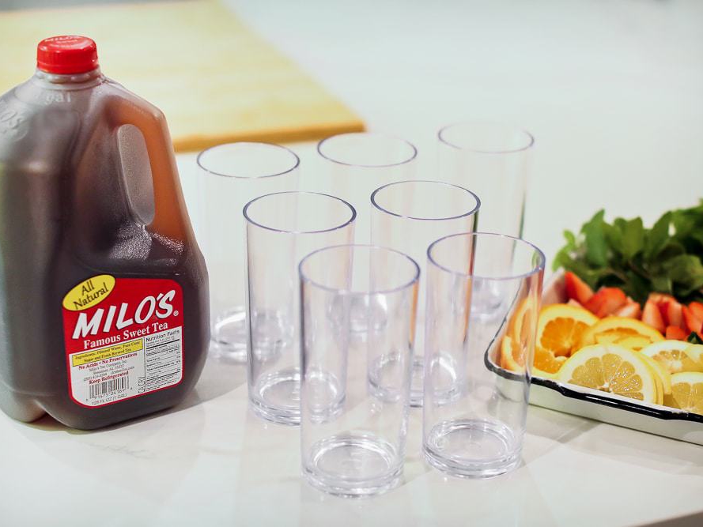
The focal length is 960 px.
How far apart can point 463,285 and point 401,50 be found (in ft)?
4.96

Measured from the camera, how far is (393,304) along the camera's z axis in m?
0.75

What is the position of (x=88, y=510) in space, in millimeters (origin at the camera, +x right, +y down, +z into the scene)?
(-215, 202, 783)

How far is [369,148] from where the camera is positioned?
107cm

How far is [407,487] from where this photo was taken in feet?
2.68

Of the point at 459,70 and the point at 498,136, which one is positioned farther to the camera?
the point at 459,70

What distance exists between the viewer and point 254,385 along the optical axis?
3.00ft

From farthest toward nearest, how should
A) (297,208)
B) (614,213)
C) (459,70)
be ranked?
(459,70), (614,213), (297,208)

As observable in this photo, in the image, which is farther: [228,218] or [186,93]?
[186,93]

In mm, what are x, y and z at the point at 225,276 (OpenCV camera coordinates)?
(-135, 14, 1031)

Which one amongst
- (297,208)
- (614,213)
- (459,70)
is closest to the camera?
(297,208)

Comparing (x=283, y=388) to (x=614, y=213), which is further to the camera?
(x=614, y=213)

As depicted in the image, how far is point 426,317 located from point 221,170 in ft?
1.05

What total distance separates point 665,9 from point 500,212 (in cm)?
180

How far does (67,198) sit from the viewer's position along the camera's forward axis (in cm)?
76

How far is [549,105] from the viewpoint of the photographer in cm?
186

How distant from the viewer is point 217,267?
102 centimetres

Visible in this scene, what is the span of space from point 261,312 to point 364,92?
3.40 ft

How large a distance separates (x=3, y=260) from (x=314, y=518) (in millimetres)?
327

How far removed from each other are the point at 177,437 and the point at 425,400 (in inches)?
9.1

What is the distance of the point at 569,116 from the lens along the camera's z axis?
1791mm

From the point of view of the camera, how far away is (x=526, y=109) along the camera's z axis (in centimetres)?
182

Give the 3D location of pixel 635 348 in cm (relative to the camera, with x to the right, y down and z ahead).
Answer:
(29, 9, 97)
